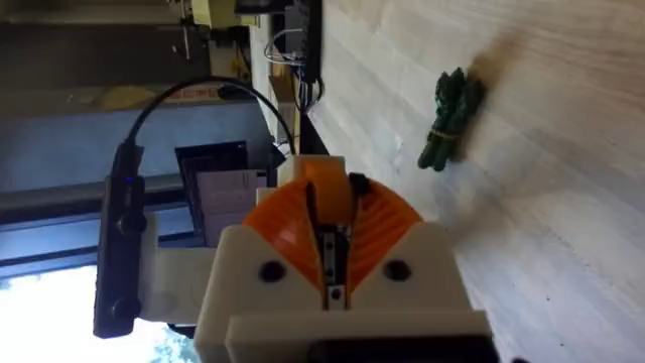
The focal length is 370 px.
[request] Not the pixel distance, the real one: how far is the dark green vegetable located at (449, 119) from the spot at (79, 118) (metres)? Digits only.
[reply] 3.04
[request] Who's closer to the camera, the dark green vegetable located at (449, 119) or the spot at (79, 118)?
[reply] dark green vegetable located at (449, 119)
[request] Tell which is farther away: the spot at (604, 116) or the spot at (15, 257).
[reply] spot at (15, 257)
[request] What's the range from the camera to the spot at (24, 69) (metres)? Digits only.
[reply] 2.88
